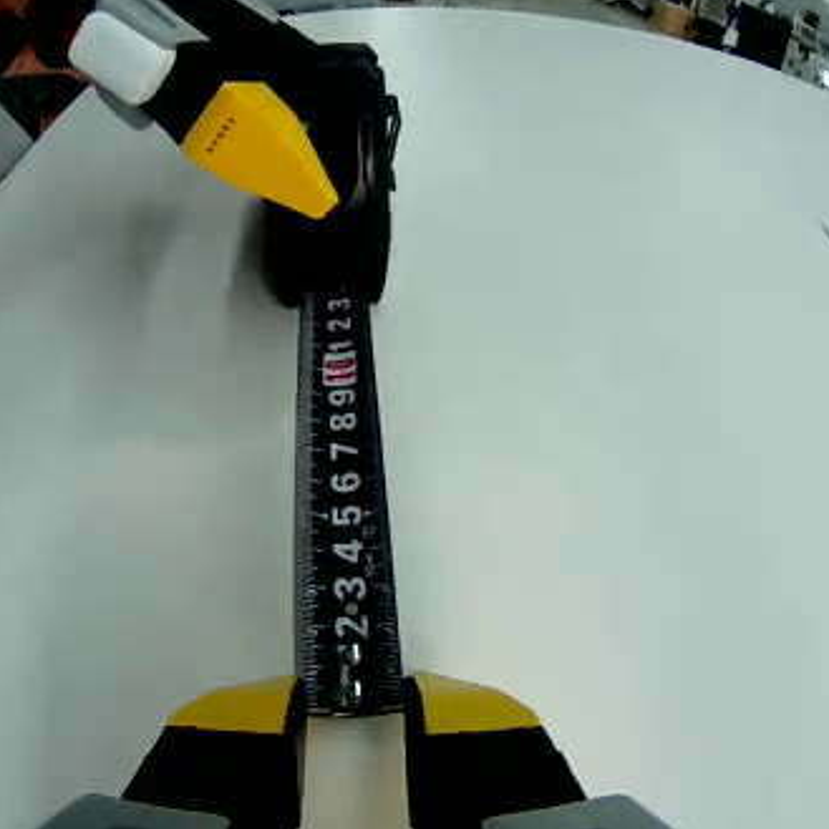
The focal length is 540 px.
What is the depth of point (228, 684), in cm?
12.8
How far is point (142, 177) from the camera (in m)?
0.276
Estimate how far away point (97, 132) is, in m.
0.335
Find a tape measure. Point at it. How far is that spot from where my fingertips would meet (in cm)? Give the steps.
Where the fingertips would meet: at (354, 670), depth: about 12.5 cm
Tape measure: at (348, 641), depth: about 11.7 cm
Ahead = object depth - fingertip depth = 11.7 - 12.5 = -0.8 cm
Right of the fingertips: about -0.2 cm
Down from the fingertips: about -1.2 cm
Distance = sqrt(ahead^2 + right^2 + down^2) = sqrt((-0.8)^2 + (-0.2)^2 + (-1.2)^2) = 1.5 cm
